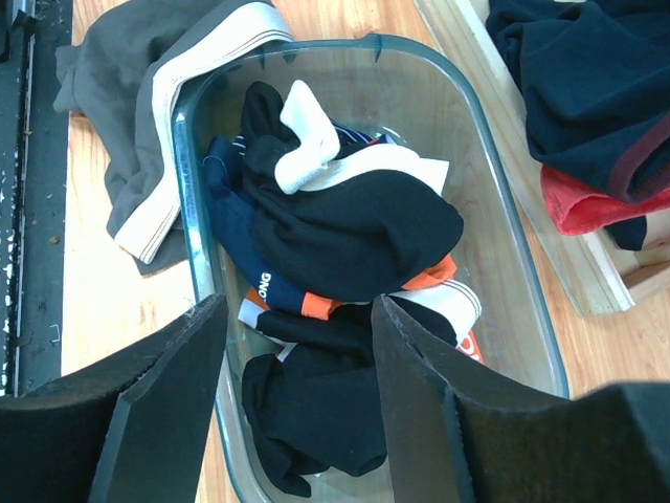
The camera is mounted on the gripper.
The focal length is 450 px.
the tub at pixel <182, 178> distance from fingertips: 19.1 cm.
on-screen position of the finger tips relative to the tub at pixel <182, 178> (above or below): Below.
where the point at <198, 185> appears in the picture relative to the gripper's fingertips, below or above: Above.
